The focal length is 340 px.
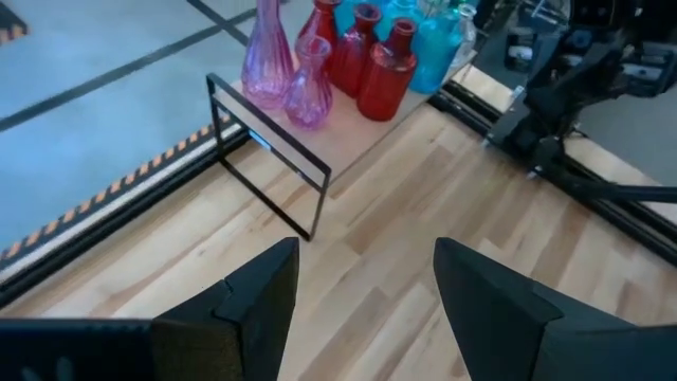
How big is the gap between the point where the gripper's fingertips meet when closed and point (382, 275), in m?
0.417

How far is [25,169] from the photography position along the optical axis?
1.402 metres

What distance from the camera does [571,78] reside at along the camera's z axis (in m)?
0.393

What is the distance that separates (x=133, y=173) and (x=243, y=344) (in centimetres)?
166.3

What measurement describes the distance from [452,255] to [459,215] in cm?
52.6

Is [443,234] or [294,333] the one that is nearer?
[294,333]

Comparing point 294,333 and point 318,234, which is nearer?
point 294,333

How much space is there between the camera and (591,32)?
0.413m

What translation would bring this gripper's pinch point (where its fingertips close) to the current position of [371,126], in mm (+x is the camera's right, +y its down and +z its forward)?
(32, -109, 353)

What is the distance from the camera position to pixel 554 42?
421 mm

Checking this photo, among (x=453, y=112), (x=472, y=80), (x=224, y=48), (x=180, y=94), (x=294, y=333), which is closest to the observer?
(x=294, y=333)

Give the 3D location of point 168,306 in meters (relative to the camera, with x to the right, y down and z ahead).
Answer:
(-0.223, 0.147, 0.441)

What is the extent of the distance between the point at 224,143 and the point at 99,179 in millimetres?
1205

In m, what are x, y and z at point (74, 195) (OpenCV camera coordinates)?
(-1.084, 0.008, 1.381)

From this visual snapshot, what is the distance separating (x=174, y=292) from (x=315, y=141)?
10.76 inches

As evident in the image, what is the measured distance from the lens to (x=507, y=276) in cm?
7.7

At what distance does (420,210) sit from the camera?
0.581 m

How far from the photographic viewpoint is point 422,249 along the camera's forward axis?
1.781ft

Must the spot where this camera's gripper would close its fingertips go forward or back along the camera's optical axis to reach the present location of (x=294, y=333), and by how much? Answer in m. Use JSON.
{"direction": "forward", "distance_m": 0.339}

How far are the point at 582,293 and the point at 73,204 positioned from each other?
1.676 m

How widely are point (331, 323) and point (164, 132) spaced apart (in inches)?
58.38

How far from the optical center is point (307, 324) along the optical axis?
18.00 inches

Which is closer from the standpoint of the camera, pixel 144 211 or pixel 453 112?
pixel 144 211

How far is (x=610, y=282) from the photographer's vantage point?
565 millimetres

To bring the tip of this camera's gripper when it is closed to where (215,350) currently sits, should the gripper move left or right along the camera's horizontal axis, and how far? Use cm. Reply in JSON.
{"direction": "left", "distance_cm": 2.8}

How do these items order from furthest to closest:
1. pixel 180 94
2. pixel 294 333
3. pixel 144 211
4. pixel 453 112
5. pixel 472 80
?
pixel 180 94 > pixel 472 80 > pixel 453 112 > pixel 144 211 > pixel 294 333

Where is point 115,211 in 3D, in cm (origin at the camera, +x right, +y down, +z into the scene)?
(-31.5, 2.5, 47.7)
